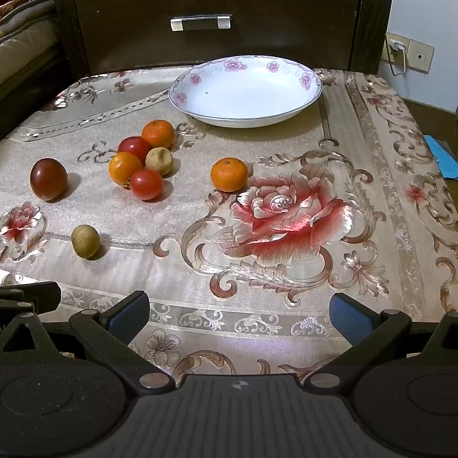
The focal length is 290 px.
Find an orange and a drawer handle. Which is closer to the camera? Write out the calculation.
Orange: pixel (228, 173), depth ≈ 23.7 cm
Drawer handle: pixel (193, 22), depth ≈ 34.5 cm
Depths: 23.7 < 34.5
Closer: orange
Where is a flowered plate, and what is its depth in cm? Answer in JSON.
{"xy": [241, 92], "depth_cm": 35.5}
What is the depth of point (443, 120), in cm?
75.2
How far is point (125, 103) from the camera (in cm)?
37.1
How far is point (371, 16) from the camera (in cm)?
30.8
